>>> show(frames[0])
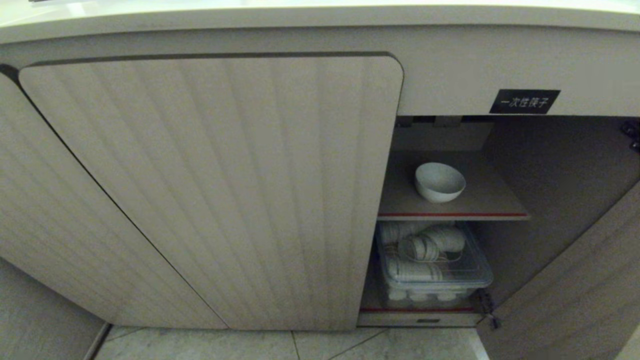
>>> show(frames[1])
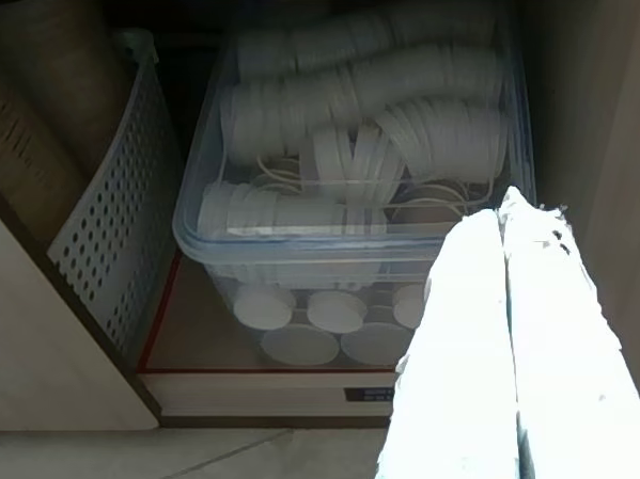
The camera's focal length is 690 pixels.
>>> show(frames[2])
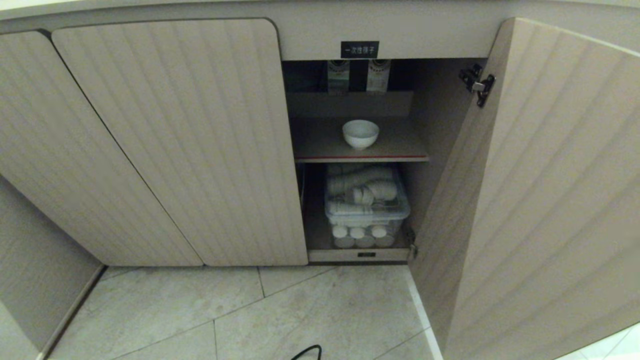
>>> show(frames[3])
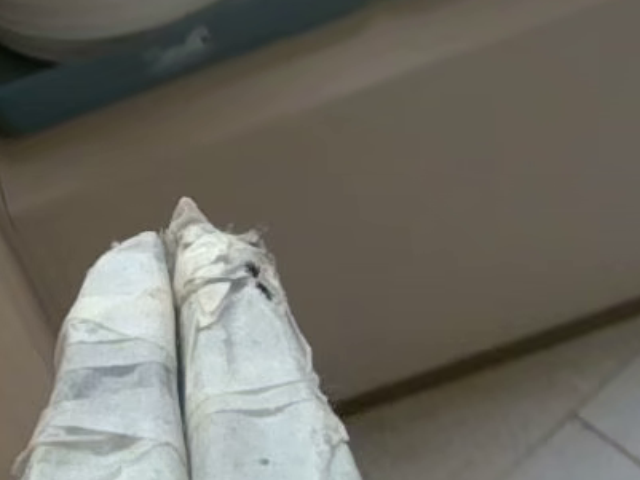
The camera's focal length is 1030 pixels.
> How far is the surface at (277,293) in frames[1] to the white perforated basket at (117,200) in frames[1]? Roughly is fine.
around 20 cm
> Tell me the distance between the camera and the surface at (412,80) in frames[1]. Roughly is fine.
around 70 cm
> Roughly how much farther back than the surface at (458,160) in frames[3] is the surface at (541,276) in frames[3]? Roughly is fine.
around 16 cm
